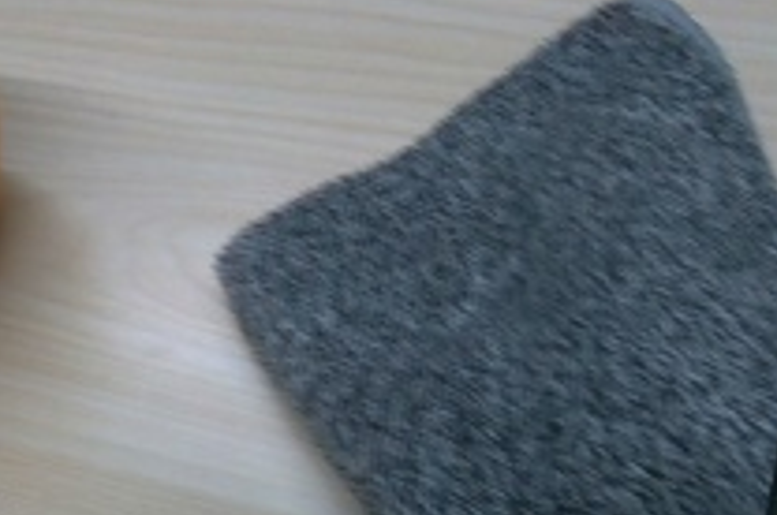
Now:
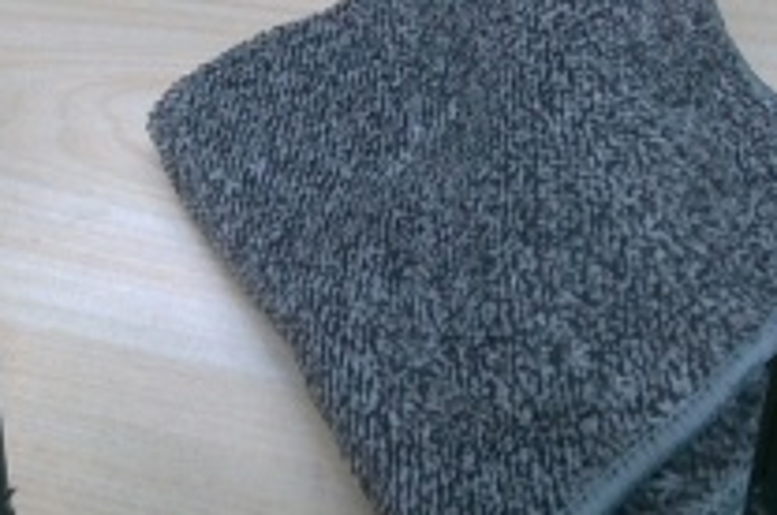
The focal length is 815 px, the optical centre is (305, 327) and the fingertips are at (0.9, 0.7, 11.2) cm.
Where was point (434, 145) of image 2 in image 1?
[496, 296]
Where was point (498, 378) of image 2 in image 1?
out of view
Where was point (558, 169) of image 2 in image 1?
[623, 341]
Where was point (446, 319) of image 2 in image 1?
[514, 482]
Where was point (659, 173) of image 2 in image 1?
[723, 349]
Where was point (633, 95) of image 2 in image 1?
[695, 266]
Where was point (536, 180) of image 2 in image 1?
[602, 351]
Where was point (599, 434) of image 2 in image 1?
out of view
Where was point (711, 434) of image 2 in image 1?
out of view
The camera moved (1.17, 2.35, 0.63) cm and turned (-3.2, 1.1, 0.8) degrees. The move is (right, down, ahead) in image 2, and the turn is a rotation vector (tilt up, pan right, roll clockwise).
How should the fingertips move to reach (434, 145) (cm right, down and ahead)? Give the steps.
Same point in image 1: (496, 296)
Lens distortion: small
Corrected for the turn = (496, 296) rotated by (3.2, -1.1, -0.8) degrees = (479, 248)
Disparity in y = 248 - 145 = 103 px
Pixels from centre = 248 - 327 = -79 px
Depth = (focal length × move down - pixels from centre × move ahead) / disparity = (815 × 2.35 - (-79) × 0.63) / 103 = (1915.25 - (-49.77)) / 103 = 1965.02 / 103 = 19.1 cm
Right of the camera = (x - centre x) × depth / focal length = (434 - 305) × 19.1 / 815 = 3.0 cm
Down from the camera = (y - centre y) × depth / focal length = (145 - 327) × 19.1 / 815 = -4.3 cm
From the fingertips = (right, down, depth) - fingertips = (3.0, -4.3, 19.1) - (0.9, 0.7, 11.2) = (2.1, -5.0, 7.9) cm
Would closing now pinch that exact spot? no
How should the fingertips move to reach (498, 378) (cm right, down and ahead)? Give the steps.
Same point in image 1: out of view, so can't triangulate
Depth ≈ 15.2 cm
Right of the camera = (x - centre x) × depth / focal length = (498 - 305) × 15.2 / 815 = 3.6 cm
Down from the camera = (y - centre y) × depth / focal length = (378 - 327) × 15.2 / 815 = 1.0 cm
From the fingertips = (right, down, depth) - fingertips = (3.6, 1.0, 15.2) - (0.9, 0.7, 11.2) = (2.7, 0.3, 4.0) cm
Would closing now pinch that exact spot? no
